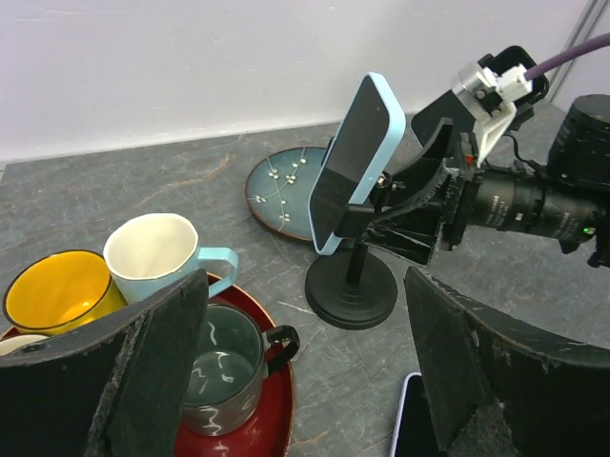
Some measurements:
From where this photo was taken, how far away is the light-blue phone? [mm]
295 millimeters

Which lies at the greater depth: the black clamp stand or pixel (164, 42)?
pixel (164, 42)

